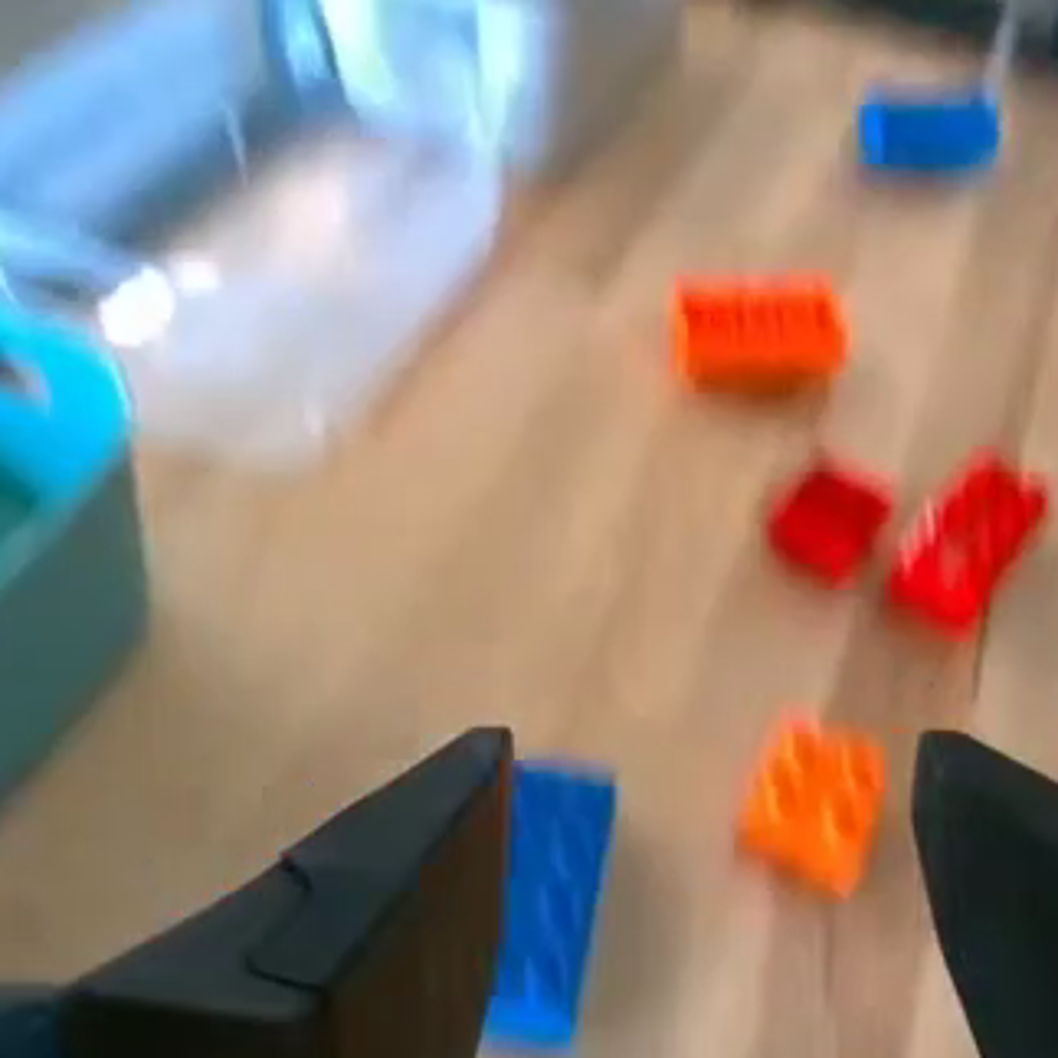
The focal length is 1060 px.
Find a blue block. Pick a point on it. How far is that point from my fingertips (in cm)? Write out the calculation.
Where the fingertips would meet: at (734, 785), depth ≈ 11.0 cm
Blue block: at (558, 791), depth ≈ 27.2 cm
Forward = object depth - fingertip depth = 27.2 - 11.0 = 16.2 cm
Right of the fingertips ≈ -3.0 cm
Down from the fingertips ≈ 3.0 cm
Total distance = √(forward² + right² + down²) = √(16.2² + (-3.0)² + 3.0²) = 16.7 cm
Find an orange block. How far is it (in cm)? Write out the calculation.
Location: (813, 804)
Edges: (790, 873), (846, 733)
Size in the image = √((846 - 790)² + (873 - 733)²) = 151 px
Real size ≈ 4.0 cm
Depth = focal length · real size / size in the image = 1060 · 4.0 / 151 = 28.1 cm
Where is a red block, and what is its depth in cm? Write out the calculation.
Location: (967, 538)
Edges: (924, 515), (1008, 566)
Size in the image = √((1008 - 924)² + (566 - 515)²) = 98 px
Real size ≈ 3.1 cm
Depth = focal length · real size / size in the image = 1060 · 3.1 / 98 = 33.5 cm
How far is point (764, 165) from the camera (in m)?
0.518
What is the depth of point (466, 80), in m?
0.468
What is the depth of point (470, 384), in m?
0.398
